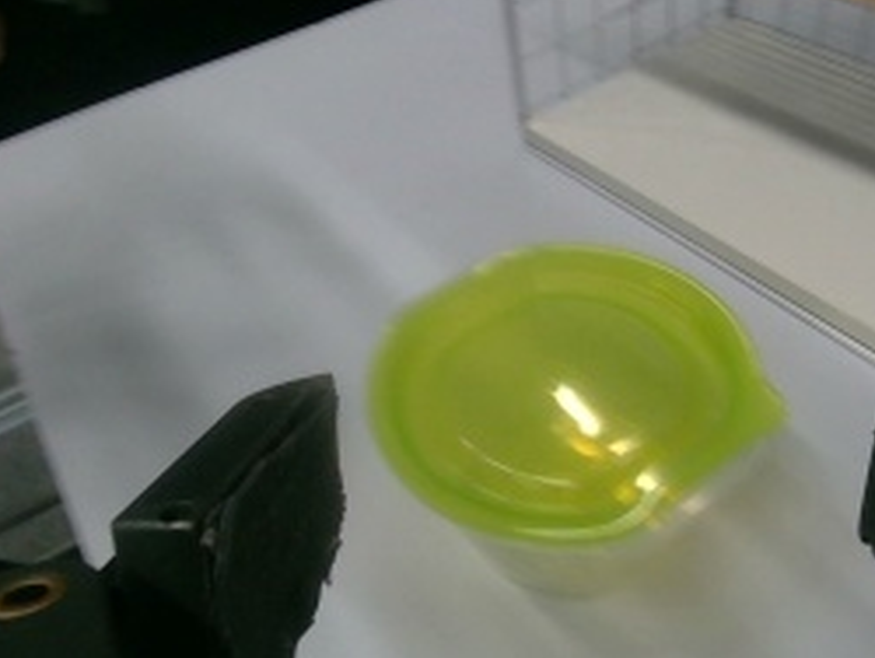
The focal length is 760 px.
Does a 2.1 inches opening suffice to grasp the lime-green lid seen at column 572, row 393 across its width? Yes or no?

no

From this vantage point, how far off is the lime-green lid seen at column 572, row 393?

209 millimetres

